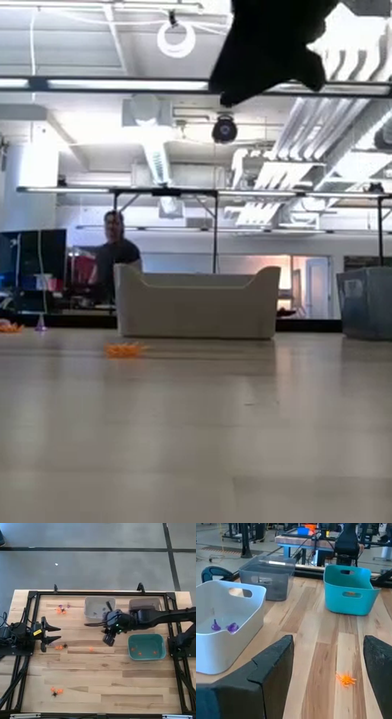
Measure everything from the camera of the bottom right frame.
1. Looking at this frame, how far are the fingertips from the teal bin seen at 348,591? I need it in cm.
My estimate: 38.5 cm.
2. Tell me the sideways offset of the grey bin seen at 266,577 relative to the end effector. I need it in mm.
Roughly 135 mm left.
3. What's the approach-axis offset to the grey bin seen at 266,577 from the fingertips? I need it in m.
I'd say 0.423 m.
